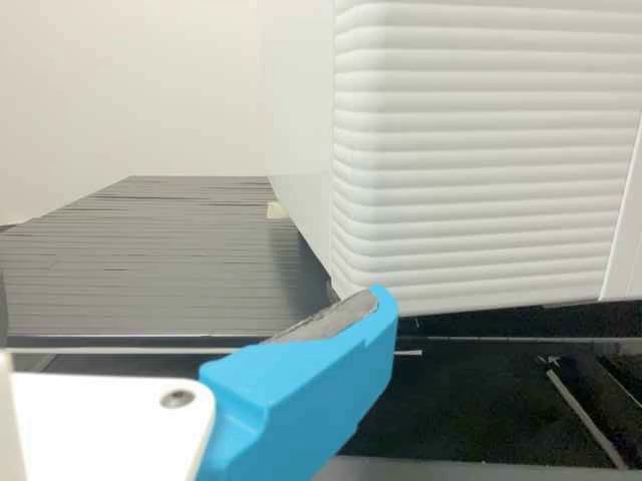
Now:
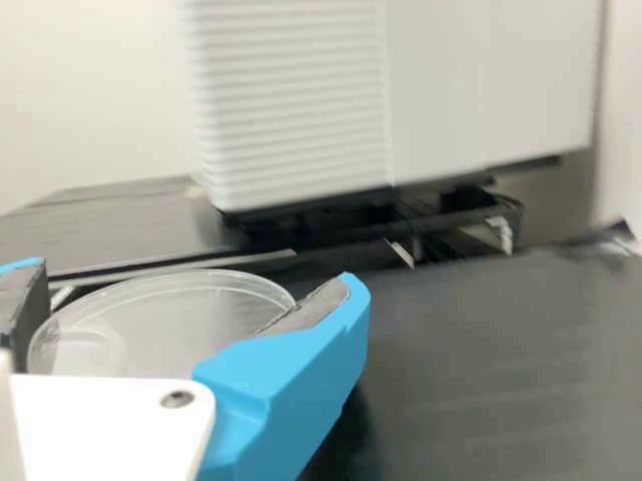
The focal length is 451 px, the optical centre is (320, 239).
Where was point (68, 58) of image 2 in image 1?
[153, 36]
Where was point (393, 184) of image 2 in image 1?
[599, 300]
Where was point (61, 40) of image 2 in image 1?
[148, 16]
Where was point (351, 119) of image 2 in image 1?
[567, 206]
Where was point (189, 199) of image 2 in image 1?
[268, 221]
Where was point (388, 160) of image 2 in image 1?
[606, 269]
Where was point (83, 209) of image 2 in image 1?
[150, 214]
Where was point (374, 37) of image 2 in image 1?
[633, 91]
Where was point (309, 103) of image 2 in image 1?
[512, 178]
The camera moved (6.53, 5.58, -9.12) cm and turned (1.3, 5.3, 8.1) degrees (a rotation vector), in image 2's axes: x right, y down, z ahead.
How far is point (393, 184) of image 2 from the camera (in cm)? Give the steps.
In image 1: (599, 300)
Lens distortion: small
With the camera's turn undone = (599, 300) rotated by (-1.3, -5.3, -8.1) degrees = (551, 272)
Shift in x = 551 - 393 = 158 px
Pixels from centre = 551 - 320 = 231 px
Depth = (focal length * move right - pixels from centre * move ahead) / shift = (451 * 6.53 - 231 * (-9.12)) / 158 = (2945.03 - (-2106.72)) / 158 = 5051.75 / 158 = 32.0 cm
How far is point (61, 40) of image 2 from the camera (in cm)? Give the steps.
In image 1: (148, 16)
Lens distortion: small
With the camera's turn undone = (148, 16) rotated by (-1.3, -5.3, -8.1) degrees = (70, 49)
Shift in x = 70 - 61 = 9 px, too small to triangulate
Estimated depth ≈ 82.8 cm
